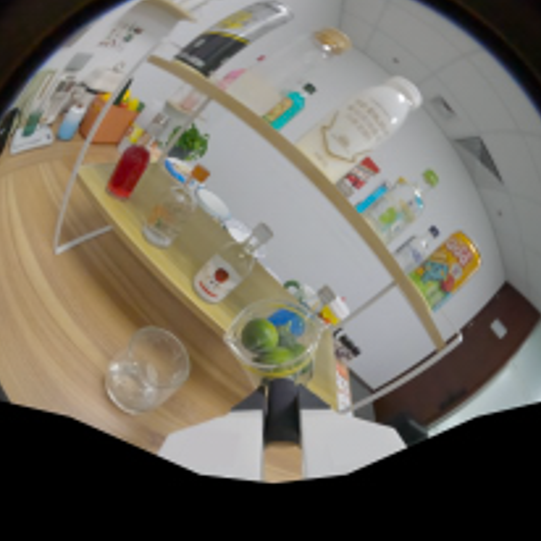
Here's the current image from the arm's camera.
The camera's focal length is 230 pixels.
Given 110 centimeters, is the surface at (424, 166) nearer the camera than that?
no
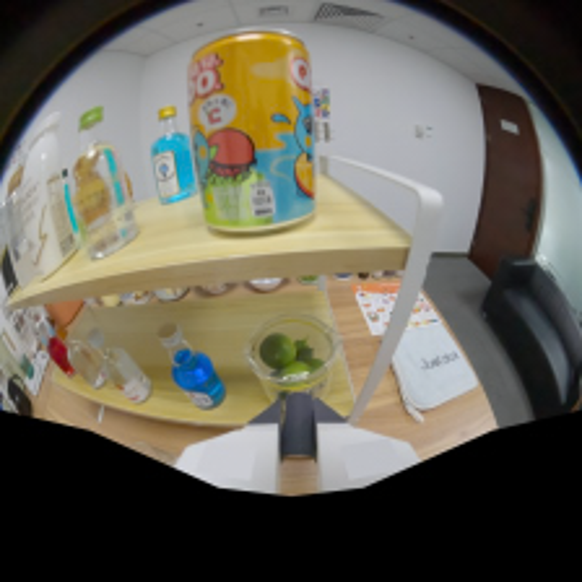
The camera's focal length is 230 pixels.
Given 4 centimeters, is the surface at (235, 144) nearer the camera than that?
no
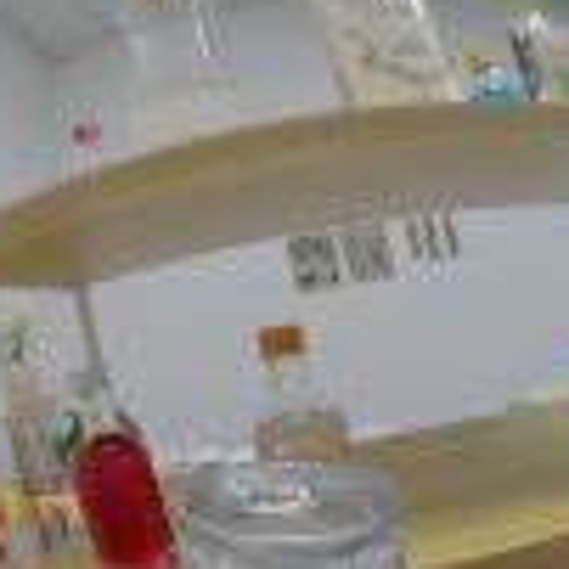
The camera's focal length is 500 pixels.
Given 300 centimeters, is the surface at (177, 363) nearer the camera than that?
yes
